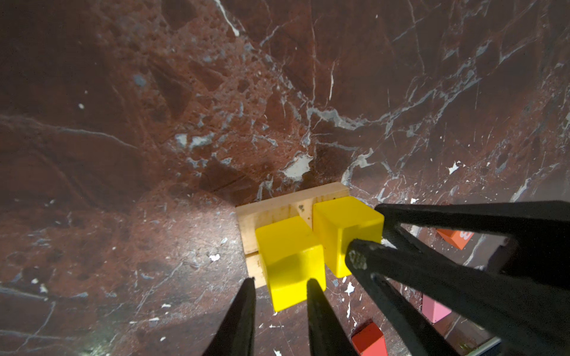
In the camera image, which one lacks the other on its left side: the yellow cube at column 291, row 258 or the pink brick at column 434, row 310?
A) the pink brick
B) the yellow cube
B
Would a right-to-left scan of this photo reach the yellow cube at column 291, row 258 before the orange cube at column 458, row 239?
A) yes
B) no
B
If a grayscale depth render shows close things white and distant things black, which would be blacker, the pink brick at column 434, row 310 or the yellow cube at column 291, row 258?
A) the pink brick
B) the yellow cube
A
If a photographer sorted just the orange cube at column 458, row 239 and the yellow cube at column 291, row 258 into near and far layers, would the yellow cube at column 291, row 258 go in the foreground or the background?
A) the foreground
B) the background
A
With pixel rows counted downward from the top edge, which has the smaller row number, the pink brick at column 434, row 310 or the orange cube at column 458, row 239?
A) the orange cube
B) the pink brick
A
